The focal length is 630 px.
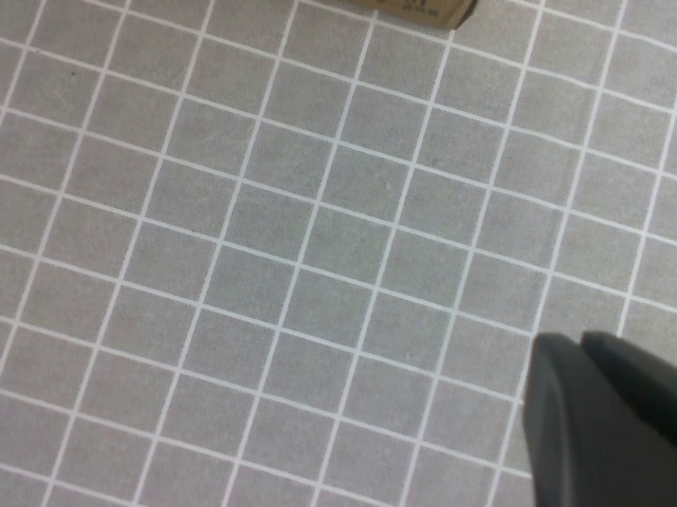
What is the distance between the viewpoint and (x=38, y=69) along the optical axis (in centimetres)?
38.4

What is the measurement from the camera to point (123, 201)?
1.238ft

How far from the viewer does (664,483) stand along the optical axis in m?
0.075

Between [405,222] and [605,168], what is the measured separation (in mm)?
126

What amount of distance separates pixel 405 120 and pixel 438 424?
0.182m

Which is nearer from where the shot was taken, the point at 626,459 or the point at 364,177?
the point at 626,459

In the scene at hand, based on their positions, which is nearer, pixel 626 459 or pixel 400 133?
pixel 626 459

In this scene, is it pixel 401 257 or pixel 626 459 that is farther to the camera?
pixel 401 257

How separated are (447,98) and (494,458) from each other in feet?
0.709

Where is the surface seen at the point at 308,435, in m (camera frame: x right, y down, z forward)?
(-0.012, 0.100, 0.367)

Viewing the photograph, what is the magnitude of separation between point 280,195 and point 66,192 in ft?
0.412

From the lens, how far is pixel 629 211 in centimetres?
38.7

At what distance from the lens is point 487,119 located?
15.35 inches

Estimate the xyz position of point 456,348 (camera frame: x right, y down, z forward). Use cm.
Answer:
(7.4, 5.1, 37.5)

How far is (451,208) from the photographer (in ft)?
1.258

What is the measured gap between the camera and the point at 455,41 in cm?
39.4

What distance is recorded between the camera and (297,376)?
1.214ft

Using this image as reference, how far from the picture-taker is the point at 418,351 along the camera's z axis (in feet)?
1.226

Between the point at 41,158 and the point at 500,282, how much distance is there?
28.1cm

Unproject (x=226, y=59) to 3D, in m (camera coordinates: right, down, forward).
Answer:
(-0.063, -0.123, 0.388)

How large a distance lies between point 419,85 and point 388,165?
54 mm
